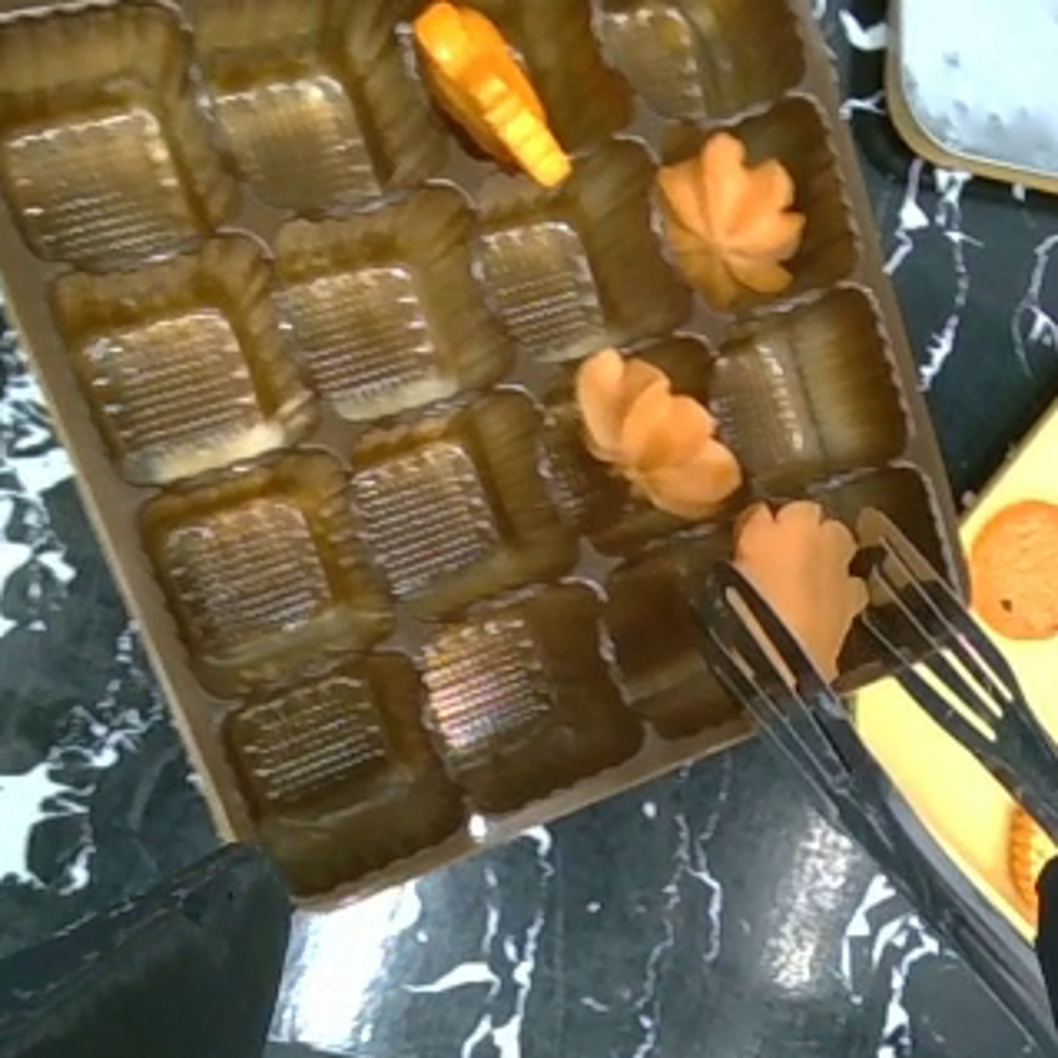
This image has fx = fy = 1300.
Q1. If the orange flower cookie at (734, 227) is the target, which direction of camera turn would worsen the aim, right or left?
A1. left

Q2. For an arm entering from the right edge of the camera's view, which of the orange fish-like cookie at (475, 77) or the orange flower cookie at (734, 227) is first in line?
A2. the orange flower cookie

